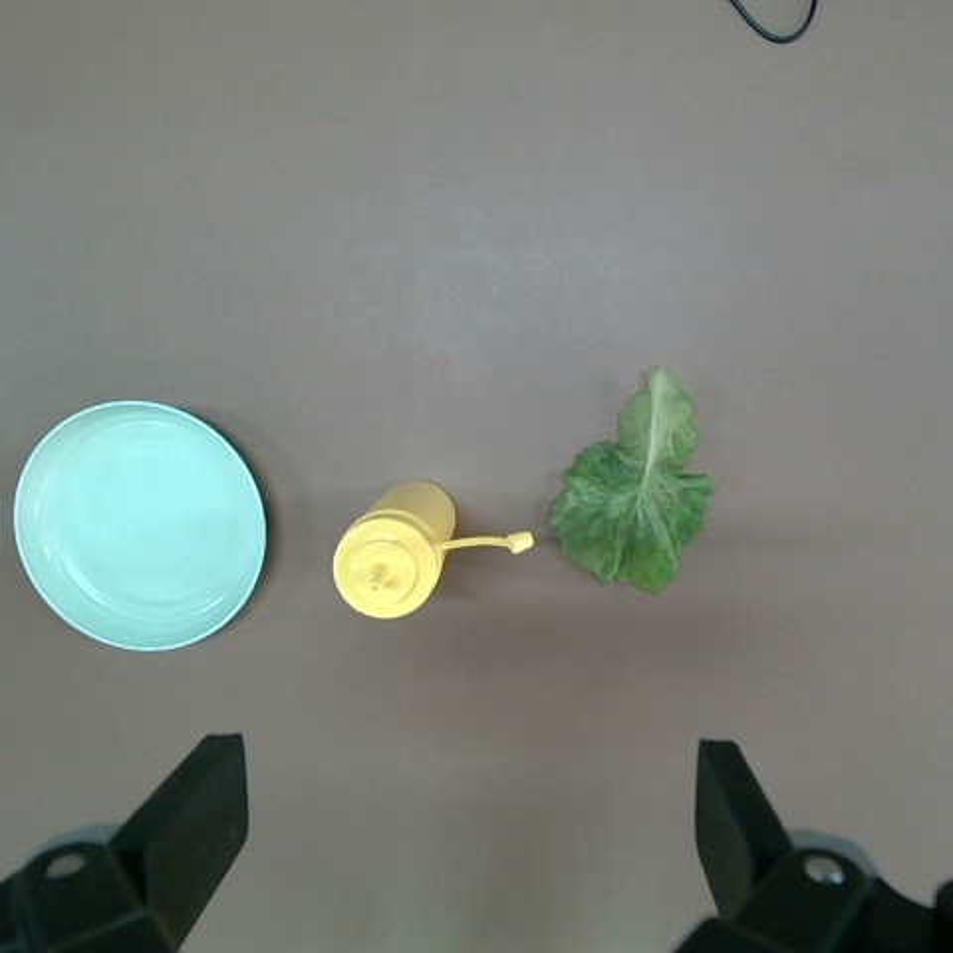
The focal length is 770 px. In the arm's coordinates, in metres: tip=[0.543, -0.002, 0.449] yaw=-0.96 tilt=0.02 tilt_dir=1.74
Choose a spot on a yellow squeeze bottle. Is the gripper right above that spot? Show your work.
Yellow squeeze bottle: at (390, 556)
Going straight down, the gripper lands at: (522, 495)
Error right in the image ≈ -0.072 m
Error up in the image ≈ -0.013 m
Image right, in the arm's axes = (cos(yaw), sin(yaw)) = (cos(-0.96), sin(-0.96)) = (0.574, -0.819)
Image up, in the arm's axes = (-sin(yaw), cos(yaw)) = (0.819, 0.574)
Move = error right × image right + error up × image up = -0.072 × (0.574, -0.819) + (-0.013) × (0.819, 0.574) = (-0.052, 0.052) m
Target = tip + move = (0.543, -0.002) + (-0.052, 0.052) = (0.491, 0.050) m
Length of the move = √((-0.052)² + 0.052²) = 0.074 m
Lined up (within 0.02 m)? 0.074 ≥ 0.02, so no
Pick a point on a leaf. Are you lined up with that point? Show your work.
Leaf: at (628, 511)
Going straight down, the gripper lands at: (522, 495)
Error right in the image ≈ 0.082 m
Error up in the image ≈ -0.011 m
Image right, in the arm's axes = (cos(yaw), sin(yaw)) = (cos(-0.96), sin(-0.96)) = (0.574, -0.819)
Image up, in the arm's axes = (-sin(yaw), cos(yaw)) = (0.819, 0.574)
Move = error right × image right + error up × image up = 0.082 × (0.574, -0.819) + (-0.011) × (0.819, 0.574) = (0.038, -0.073) m
Target = tip + move = (0.543, -0.002) + (0.038, -0.073) = (0.581, -0.075) m
Length of the move = √(0.038² + (-0.073)²) = 0.082 m
Lined up (within 0.02 m)? 0.082 ≥ 0.02, so no
